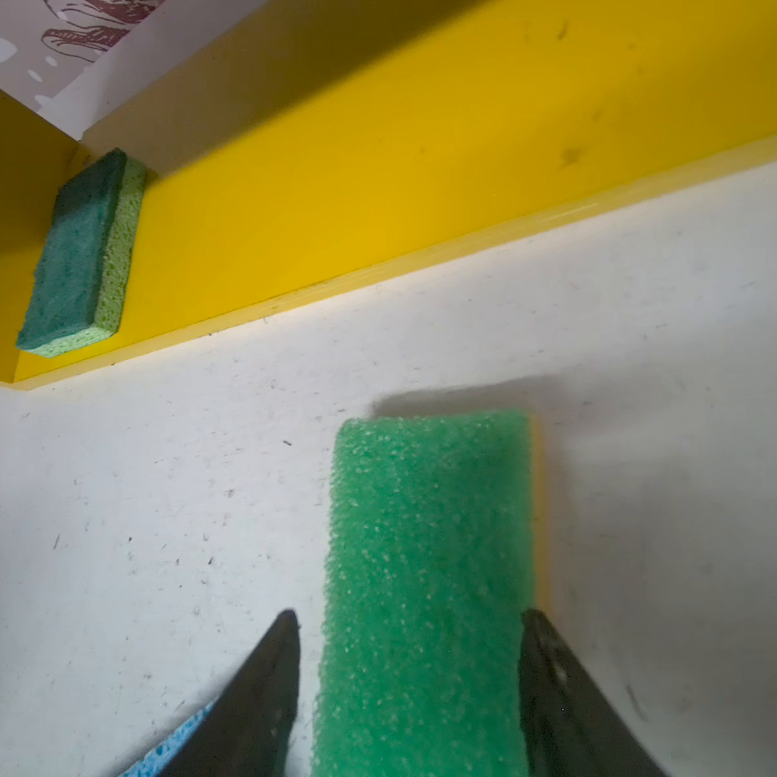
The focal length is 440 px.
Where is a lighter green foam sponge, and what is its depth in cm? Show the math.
Position in the image: (432, 481)
Endpoints: (326, 590), (534, 599)
Apparent span = √((534 - 326)² + (599 - 590)²) = 208 px
True span ≈ 6.4 cm
Distance from the camera = focal length · true span / apparent span = 440 · 6.4 / 208 = 13.5 cm
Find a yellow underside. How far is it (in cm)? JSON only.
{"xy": [536, 114], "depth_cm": 16.2}
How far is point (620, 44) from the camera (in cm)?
15.3
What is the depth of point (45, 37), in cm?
44.1
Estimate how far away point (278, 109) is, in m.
0.23
